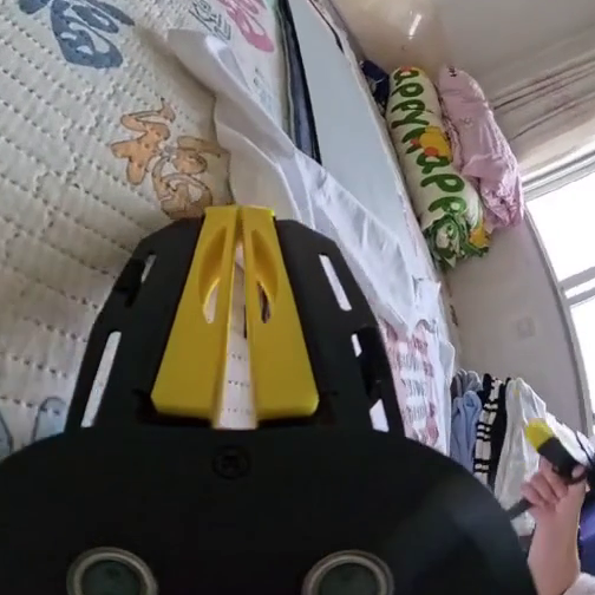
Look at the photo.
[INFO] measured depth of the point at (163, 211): 7.4 inches
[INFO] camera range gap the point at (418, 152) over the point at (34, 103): 63.8 inches
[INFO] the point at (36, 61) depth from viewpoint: 4.5 inches
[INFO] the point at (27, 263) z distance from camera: 4.6 inches
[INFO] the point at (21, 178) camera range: 4.4 inches
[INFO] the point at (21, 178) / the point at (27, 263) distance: 1.6 inches
